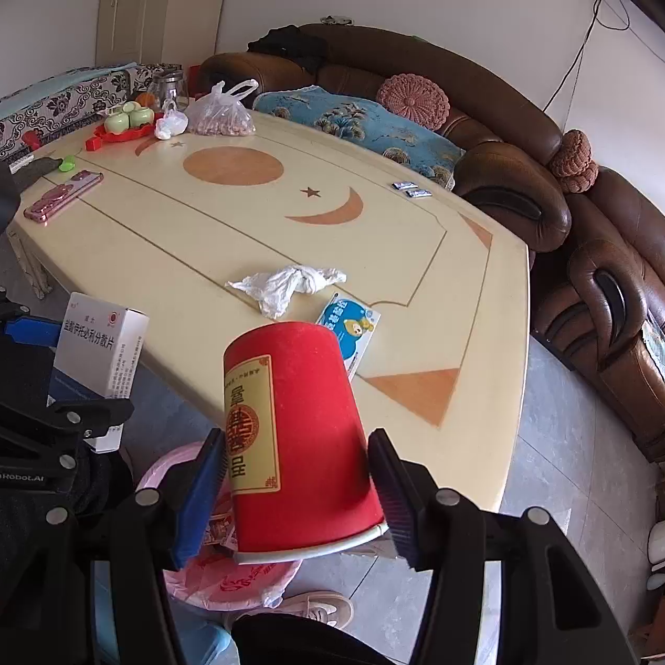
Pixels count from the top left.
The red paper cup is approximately 1.9 inches in width.
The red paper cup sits 3.6 inches from the camera.
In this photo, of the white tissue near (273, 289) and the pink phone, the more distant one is the pink phone.
